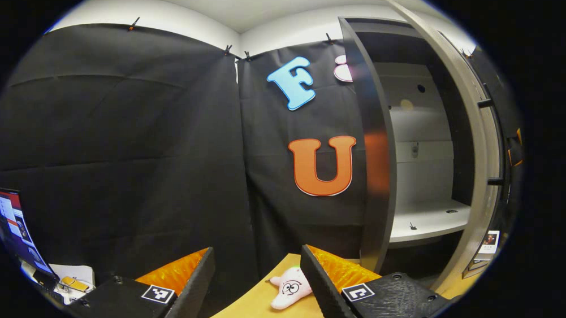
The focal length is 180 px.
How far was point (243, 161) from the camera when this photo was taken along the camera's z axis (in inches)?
34.72

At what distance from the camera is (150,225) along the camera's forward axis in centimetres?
51.4

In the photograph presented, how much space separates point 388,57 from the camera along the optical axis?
45.6 centimetres

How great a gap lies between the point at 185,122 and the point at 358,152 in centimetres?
73.9

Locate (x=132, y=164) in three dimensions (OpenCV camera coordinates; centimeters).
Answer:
(-53.7, 1.0, 48.6)

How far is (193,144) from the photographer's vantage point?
0.697 metres

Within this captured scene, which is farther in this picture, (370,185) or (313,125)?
(313,125)

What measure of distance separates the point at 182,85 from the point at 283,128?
530 mm

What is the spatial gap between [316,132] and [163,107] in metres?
0.669

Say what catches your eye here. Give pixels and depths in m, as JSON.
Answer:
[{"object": "soft plush toy", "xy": [290, 292], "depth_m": 0.385}]

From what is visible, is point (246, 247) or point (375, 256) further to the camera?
point (246, 247)

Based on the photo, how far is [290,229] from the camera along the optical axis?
798 millimetres

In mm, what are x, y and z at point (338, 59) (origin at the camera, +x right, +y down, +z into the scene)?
(304, -588, 773)

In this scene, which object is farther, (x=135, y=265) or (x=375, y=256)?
(x=135, y=265)

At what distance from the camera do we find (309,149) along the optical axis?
0.794m

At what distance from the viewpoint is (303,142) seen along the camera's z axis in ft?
2.650

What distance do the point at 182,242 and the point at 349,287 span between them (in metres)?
0.774

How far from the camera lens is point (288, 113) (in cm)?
85.7
